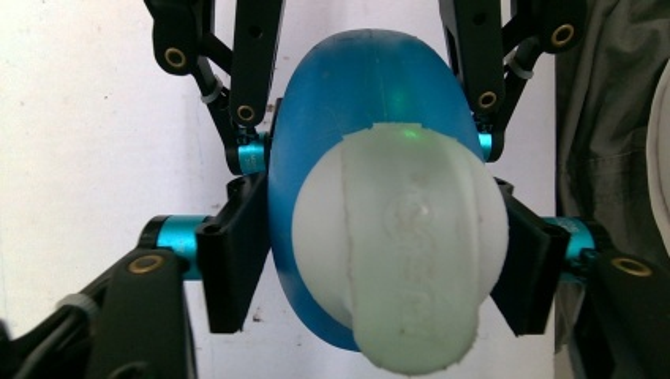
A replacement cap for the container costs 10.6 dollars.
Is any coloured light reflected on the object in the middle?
Yes, there are small green glints of light on it.
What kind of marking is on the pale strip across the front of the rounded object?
Faint raised lettering
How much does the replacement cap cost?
10.6 dollars
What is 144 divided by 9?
144 divided by 9 is 16.
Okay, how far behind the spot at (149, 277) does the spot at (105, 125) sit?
225 mm
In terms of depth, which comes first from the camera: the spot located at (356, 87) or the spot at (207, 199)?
the spot located at (356, 87)
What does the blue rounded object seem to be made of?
It seems to be made of smooth plastic.
